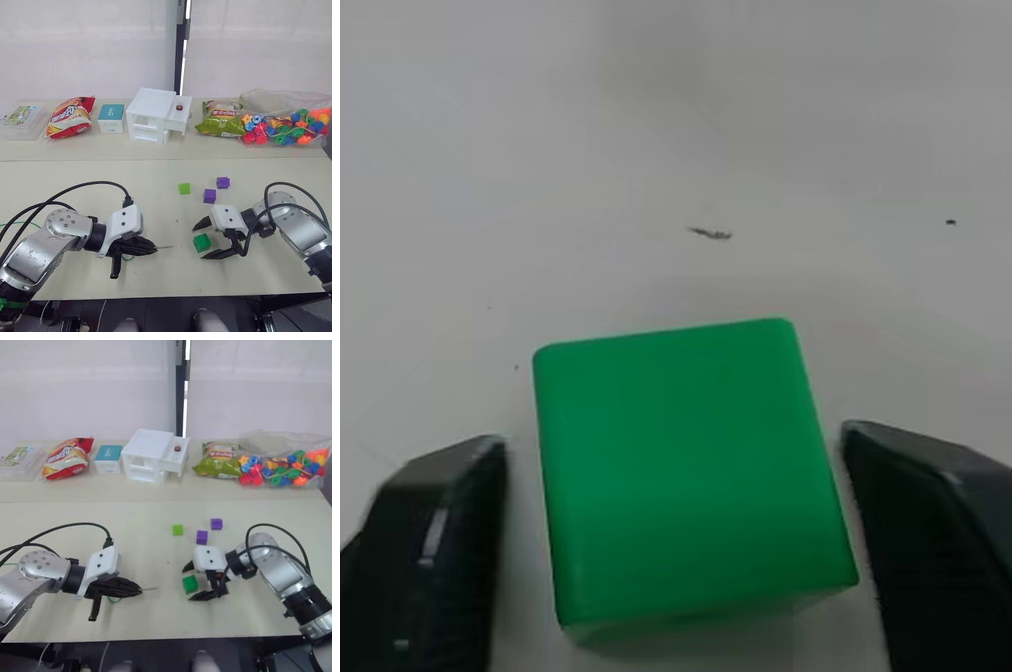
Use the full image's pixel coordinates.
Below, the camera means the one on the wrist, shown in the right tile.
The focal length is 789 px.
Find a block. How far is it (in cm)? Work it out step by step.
Pixel: (684, 468)
Edges: (546, 505), (831, 471)
Apparent size = √((831 − 546)² + (505 − 471)²) = 287 px
Real size ≈ 3.0 cm
Depth = focal length × real size / apparent size = 789 × 3.0 / 287 = 8.2 cm
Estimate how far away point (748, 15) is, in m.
0.13
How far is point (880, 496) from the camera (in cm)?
9.3
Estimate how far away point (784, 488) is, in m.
0.08
